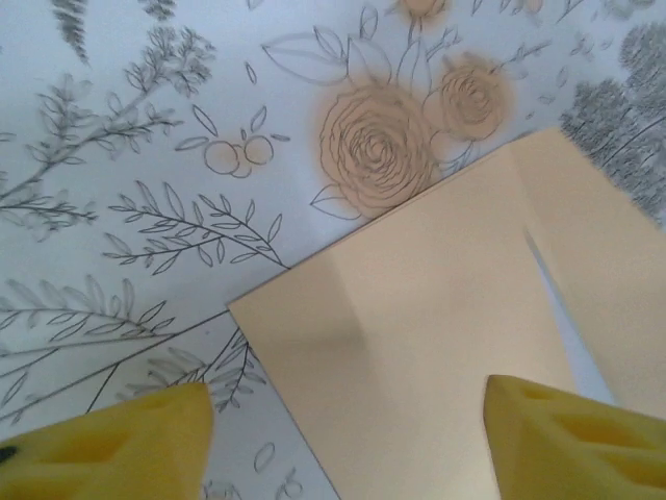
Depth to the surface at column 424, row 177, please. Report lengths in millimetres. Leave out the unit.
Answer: 134
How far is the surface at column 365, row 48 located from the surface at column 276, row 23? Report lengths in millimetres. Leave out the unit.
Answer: 29
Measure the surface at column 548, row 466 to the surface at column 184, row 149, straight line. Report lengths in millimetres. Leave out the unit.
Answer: 107
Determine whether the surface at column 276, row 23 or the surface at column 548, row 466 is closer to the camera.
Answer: surface at column 548, row 466
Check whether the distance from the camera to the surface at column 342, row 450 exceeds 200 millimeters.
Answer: no
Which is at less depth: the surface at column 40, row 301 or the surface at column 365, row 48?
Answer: surface at column 40, row 301
